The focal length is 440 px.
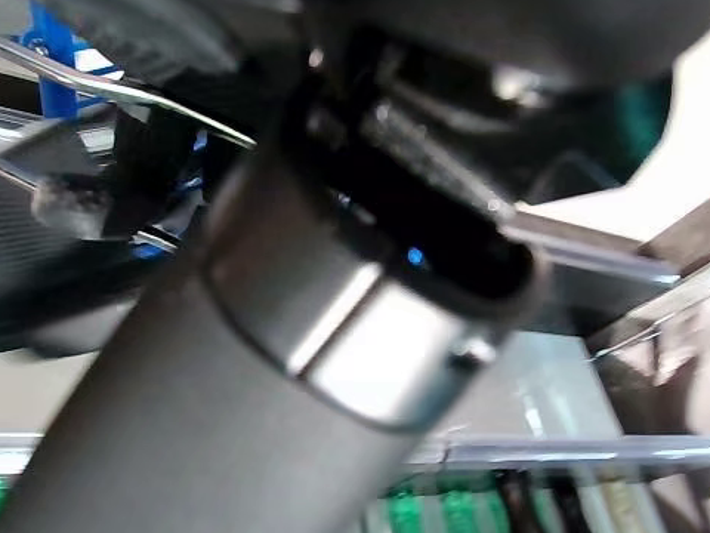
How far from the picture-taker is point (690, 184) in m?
1.06

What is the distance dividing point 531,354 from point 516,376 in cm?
10.2

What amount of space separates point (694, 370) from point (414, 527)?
93.8 centimetres

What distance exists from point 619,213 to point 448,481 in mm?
770

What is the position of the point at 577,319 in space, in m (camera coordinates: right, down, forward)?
(0.593, 0.142, 1.212)

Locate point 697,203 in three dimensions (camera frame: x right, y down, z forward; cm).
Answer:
(82.3, -15.0, 111.8)

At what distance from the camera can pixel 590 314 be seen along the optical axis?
1.20m

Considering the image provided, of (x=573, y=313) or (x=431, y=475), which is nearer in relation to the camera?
(x=431, y=475)

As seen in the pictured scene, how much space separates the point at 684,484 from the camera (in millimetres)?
1196

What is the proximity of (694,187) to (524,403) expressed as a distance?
633 mm

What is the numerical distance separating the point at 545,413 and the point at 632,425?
1.169ft

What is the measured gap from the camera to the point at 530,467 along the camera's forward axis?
69.2 centimetres

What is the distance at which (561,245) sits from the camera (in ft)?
3.21

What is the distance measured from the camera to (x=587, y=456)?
0.72 meters

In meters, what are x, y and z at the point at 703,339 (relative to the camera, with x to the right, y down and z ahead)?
(0.925, 0.197, 1.212)

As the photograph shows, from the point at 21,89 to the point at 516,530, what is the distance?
959mm

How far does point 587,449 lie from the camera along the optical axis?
2.391ft

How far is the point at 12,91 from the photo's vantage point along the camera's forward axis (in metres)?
0.61

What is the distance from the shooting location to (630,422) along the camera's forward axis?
126.6cm
